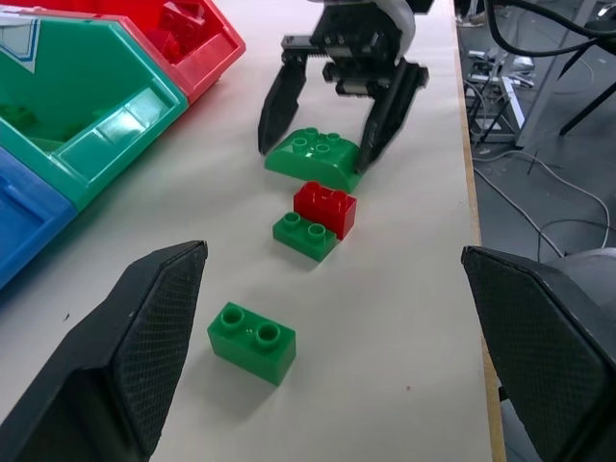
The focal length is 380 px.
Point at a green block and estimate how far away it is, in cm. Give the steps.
Position in the image: (260, 346)
Endpoints: (213, 322), (292, 361)
Span in pixels = sqrt((292 - 213)^2 + (361 - 322)^2) = 88 px
True span ≈ 3.6 cm
Depth = focal length * true span / span in pixels = 380 * 3.6 / 88 = 15.5 cm
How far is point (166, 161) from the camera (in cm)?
26.9
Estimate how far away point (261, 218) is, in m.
0.229
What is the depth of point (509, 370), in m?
0.078
